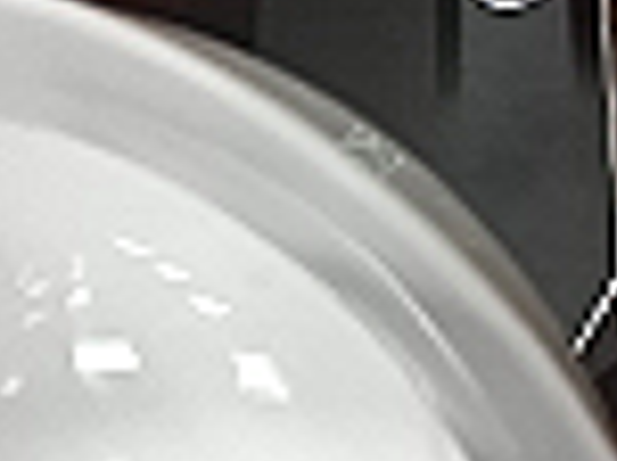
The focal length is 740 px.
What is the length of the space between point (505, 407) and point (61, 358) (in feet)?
0.33

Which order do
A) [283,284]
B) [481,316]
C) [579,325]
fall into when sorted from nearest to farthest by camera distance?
[481,316], [283,284], [579,325]

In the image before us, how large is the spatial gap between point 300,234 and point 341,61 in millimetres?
357

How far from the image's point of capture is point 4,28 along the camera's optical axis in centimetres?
12.7

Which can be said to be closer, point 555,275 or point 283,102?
point 283,102

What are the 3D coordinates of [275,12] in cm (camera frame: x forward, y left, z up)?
(50.7, 2.1, 14.8)

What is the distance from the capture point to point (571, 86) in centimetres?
42.6

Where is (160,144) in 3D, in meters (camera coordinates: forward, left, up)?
(0.141, 0.027, 0.016)

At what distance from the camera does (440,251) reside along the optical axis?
11.4cm

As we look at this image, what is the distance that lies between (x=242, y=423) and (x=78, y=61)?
3.31 inches

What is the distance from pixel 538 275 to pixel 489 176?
65 millimetres

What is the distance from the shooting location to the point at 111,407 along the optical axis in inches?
6.80

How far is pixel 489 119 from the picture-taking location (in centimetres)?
43.5

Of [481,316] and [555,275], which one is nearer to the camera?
[481,316]

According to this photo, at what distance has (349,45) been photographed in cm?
47.8

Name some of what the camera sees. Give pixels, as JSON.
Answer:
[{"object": "white bowl", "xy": [94, 358]}]

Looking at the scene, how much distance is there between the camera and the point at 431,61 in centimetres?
45.4

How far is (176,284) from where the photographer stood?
165 millimetres
